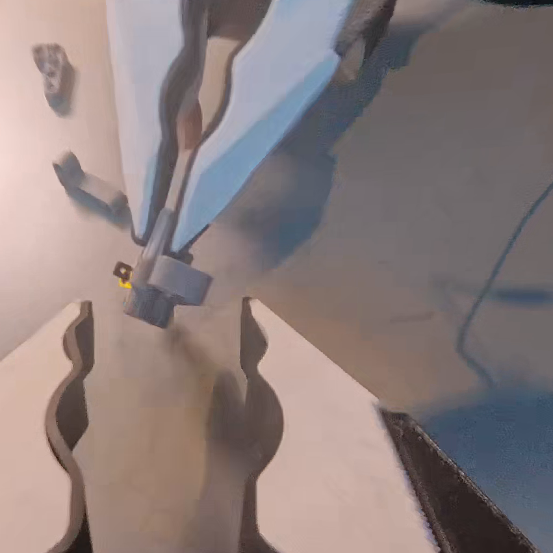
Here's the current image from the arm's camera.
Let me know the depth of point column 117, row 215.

21.0 cm.

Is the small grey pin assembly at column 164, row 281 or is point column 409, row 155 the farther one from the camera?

Point column 409, row 155.

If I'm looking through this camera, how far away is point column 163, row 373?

17.7 cm.

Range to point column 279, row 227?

21.3 cm.

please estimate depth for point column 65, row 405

9.1 cm.

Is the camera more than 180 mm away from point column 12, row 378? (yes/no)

No.

